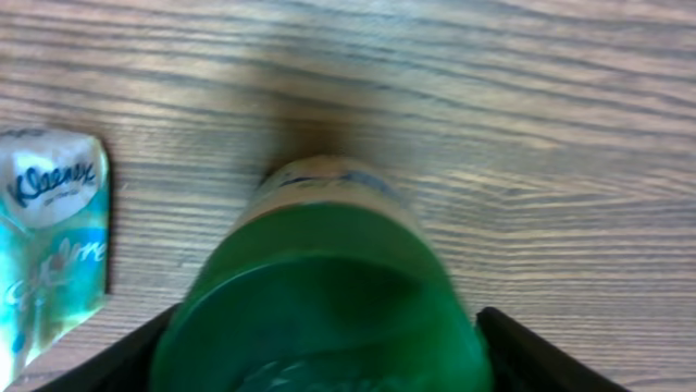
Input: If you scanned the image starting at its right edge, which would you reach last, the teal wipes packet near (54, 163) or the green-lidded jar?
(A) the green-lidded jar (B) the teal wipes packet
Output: (B) the teal wipes packet
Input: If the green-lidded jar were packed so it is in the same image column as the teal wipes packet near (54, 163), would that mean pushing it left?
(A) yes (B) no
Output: (A) yes
